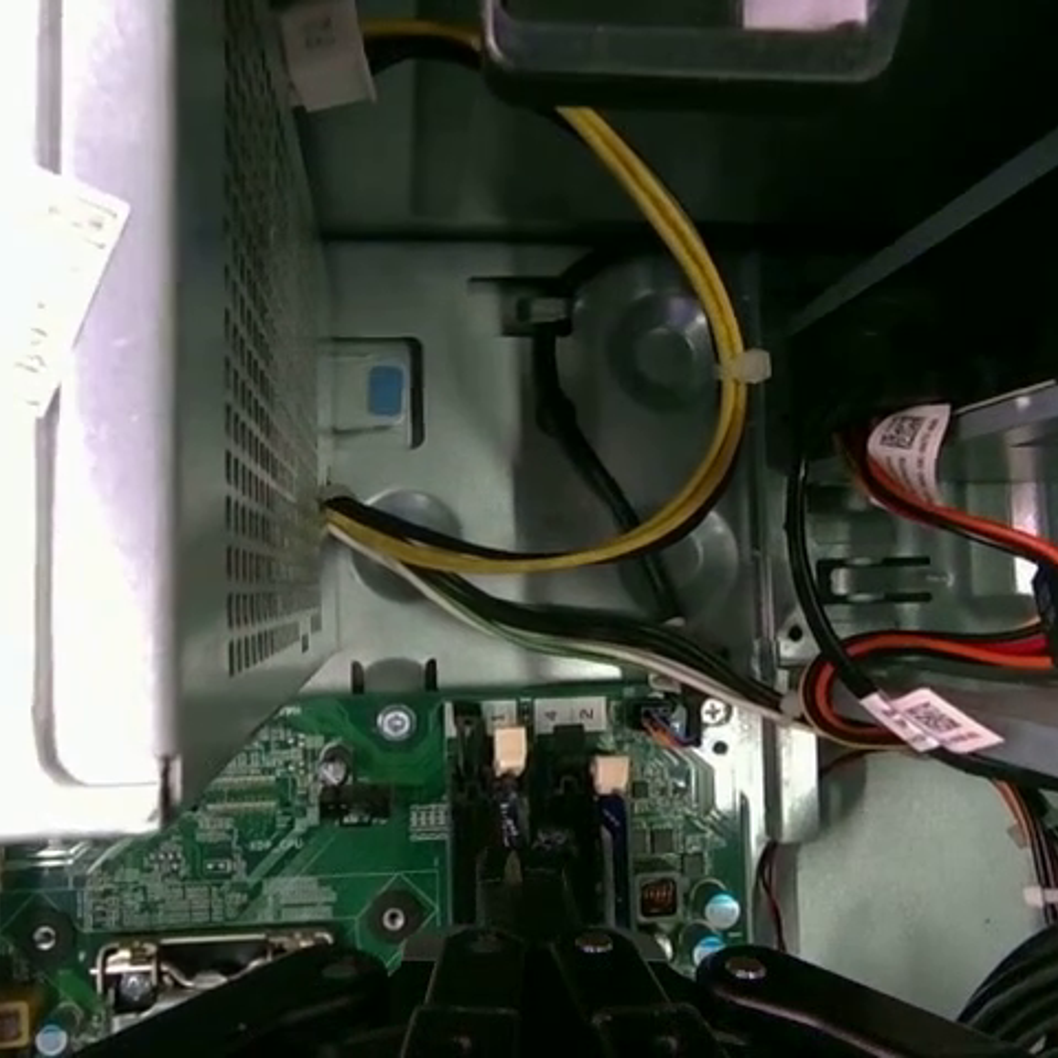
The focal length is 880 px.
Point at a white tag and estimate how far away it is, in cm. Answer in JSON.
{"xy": [904, 441], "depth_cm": 14.9}
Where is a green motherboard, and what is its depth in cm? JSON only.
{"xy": [311, 843], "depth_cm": 19.3}
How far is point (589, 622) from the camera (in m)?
0.199
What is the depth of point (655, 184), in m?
0.131
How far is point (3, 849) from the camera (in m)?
0.187
